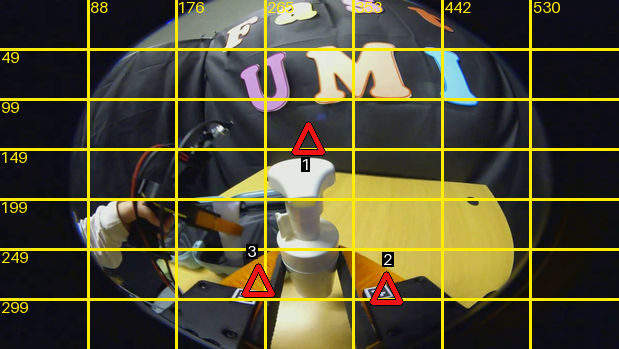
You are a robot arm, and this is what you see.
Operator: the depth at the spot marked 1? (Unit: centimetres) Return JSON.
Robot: {"result_cm": 67.4}
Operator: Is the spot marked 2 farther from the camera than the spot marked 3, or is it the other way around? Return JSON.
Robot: {"result": "spot marked 3"}
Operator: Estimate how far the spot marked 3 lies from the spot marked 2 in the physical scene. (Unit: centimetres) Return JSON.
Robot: {"result_cm": 7.9}
